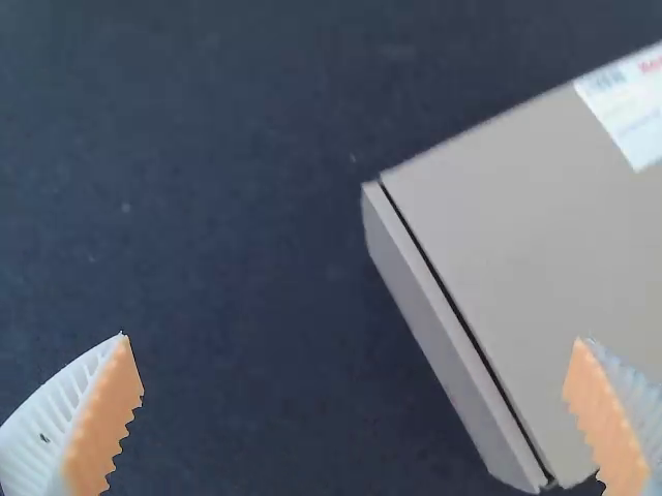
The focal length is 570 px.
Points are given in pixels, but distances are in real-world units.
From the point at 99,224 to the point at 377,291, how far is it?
164 millimetres

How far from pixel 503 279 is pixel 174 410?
18.4 centimetres

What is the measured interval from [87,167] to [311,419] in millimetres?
200

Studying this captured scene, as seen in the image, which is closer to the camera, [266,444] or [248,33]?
[266,444]

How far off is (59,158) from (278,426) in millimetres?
214

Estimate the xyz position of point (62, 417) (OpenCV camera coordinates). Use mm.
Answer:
(-57, 31, 93)

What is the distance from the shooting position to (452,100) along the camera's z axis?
313 mm

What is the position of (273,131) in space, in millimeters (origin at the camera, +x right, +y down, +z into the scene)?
(-47, -71, 311)

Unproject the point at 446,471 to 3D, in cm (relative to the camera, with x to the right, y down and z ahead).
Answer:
(4.5, 10.7, 26.5)

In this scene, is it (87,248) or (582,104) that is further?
(87,248)

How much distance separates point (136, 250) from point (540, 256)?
0.215 meters

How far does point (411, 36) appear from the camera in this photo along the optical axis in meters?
0.324

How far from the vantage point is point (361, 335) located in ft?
0.931

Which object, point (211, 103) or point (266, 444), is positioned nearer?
point (266, 444)

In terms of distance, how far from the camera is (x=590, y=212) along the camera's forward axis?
0.639 feet

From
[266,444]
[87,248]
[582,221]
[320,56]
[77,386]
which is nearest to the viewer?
[77,386]

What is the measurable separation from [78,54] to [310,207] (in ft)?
0.692

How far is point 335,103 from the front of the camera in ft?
1.030

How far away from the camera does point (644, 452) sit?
0.084m

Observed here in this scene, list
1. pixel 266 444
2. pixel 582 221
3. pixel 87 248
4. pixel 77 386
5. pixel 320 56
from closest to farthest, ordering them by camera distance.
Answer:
pixel 77 386
pixel 582 221
pixel 266 444
pixel 87 248
pixel 320 56

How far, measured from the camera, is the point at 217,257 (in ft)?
0.967

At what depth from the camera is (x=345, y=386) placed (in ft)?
0.911

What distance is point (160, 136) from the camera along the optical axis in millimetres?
313
